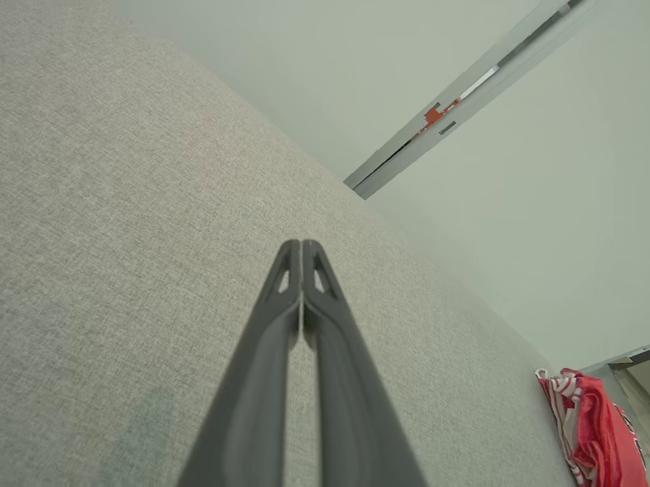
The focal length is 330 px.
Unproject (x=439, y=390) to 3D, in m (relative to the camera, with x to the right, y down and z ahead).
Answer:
(0.103, 0.133, 0.313)

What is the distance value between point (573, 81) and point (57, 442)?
83.7 centimetres

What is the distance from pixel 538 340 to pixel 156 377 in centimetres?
119.6

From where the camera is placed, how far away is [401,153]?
28.87 inches

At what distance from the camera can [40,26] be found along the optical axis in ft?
0.735

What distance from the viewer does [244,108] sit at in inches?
14.93

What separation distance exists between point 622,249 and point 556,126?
15.51 inches

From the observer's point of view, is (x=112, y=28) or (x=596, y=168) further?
(x=596, y=168)

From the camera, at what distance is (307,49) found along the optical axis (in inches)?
24.21

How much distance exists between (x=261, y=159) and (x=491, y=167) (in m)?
0.594

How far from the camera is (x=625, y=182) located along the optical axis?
736mm

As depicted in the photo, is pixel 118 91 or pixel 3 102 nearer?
pixel 3 102

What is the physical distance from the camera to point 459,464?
11.00 inches

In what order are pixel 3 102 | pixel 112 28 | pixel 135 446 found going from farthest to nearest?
pixel 112 28, pixel 3 102, pixel 135 446

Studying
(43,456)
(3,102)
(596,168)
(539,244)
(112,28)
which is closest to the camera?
(43,456)

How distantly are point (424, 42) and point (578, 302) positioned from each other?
811 millimetres

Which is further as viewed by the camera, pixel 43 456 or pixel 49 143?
pixel 49 143

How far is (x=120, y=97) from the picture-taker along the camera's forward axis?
236 millimetres

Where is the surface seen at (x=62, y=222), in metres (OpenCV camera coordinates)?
(-0.137, -0.011, 0.158)

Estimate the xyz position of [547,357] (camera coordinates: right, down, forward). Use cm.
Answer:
(70.4, 36.2, 111.8)

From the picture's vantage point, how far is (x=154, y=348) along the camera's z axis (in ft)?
0.525

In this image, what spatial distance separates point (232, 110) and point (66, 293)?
269 millimetres

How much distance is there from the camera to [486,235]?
0.847m
